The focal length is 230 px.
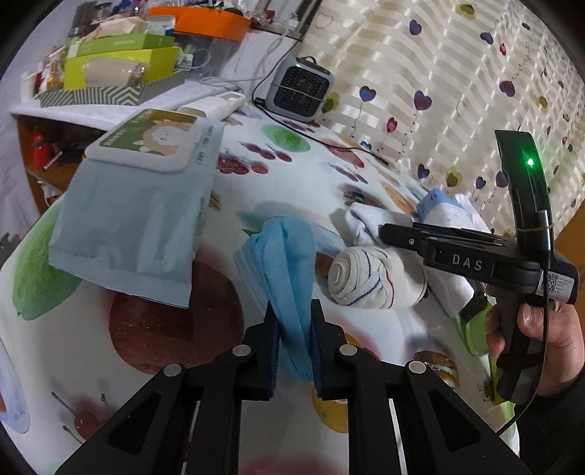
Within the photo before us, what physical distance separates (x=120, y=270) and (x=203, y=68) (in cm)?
62.8

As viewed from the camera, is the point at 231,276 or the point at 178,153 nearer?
the point at 178,153

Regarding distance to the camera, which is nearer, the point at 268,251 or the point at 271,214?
the point at 268,251

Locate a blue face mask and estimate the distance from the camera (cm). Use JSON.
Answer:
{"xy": [285, 263], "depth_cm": 10.4}

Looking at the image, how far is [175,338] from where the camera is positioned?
0.106 metres

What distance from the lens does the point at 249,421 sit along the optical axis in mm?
92

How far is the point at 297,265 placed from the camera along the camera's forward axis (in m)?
0.109

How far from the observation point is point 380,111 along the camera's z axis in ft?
1.685

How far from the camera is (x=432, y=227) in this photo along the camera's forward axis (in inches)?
7.56

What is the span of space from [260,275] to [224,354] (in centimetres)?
4.3

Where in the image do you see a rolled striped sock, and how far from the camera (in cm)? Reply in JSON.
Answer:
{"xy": [369, 278], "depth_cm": 14.0}

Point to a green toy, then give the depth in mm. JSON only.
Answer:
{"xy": [475, 329], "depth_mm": 193}

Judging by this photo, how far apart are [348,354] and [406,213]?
330 millimetres

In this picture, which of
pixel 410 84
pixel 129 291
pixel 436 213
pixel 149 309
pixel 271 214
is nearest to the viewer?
pixel 129 291

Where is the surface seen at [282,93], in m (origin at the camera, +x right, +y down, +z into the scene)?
(-0.018, -0.309, 0.374)

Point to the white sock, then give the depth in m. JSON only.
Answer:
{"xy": [366, 223], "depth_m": 0.196}

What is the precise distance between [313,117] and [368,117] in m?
0.213

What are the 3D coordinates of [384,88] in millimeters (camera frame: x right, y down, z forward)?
(255, -439, 464)

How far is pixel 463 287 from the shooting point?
209mm

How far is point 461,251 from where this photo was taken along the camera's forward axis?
0.108 m

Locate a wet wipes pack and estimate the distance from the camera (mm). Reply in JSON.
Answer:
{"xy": [139, 205], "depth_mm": 87}

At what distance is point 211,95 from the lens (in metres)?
0.403
